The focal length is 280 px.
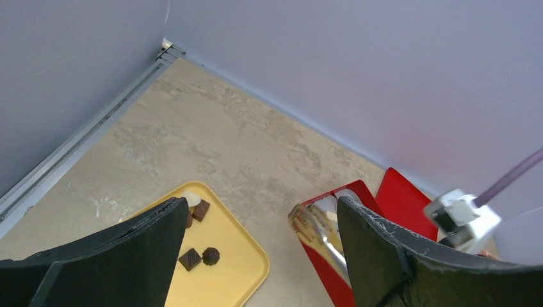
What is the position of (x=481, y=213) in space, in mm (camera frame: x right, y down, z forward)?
(172, 48, 228)

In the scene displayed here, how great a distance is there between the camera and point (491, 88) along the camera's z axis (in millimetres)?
615

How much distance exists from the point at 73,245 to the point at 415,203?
33.84 inches

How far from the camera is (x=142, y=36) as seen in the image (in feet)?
1.949

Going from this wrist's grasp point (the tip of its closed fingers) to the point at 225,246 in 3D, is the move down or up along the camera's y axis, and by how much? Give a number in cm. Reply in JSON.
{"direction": "down", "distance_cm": 13.3}

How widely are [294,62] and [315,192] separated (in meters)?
0.321

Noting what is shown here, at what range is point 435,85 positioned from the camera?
25.13 inches

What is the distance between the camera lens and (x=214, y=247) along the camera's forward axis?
47.0cm

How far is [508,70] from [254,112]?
569 mm

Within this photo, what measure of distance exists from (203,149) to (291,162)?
21.0cm

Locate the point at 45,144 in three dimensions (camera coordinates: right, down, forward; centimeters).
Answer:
(-38.2, -1.9, 45.1)

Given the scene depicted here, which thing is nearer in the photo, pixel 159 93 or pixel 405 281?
pixel 405 281

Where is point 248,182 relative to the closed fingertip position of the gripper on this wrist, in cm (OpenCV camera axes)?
(-4.9, 3.1, 43.1)

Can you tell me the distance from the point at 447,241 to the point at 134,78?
664 millimetres

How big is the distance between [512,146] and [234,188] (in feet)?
2.355

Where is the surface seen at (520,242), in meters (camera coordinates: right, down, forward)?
(0.754, 0.266, 0.837)

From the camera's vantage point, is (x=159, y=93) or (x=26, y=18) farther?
(x=159, y=93)

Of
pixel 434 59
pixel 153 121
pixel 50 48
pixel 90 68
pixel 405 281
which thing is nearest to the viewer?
pixel 405 281

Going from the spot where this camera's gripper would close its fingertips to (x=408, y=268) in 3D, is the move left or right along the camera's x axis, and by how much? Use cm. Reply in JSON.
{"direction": "right", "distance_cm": 4.2}

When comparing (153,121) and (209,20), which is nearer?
(153,121)

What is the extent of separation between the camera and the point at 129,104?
1.853ft

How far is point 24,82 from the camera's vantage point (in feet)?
1.184

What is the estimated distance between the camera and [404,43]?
58.8 centimetres

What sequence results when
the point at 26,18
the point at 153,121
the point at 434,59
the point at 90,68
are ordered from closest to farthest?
the point at 26,18 → the point at 90,68 → the point at 153,121 → the point at 434,59

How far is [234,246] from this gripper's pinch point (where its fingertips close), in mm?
369

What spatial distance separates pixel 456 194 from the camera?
0.804 ft

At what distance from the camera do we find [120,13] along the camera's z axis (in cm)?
48.0
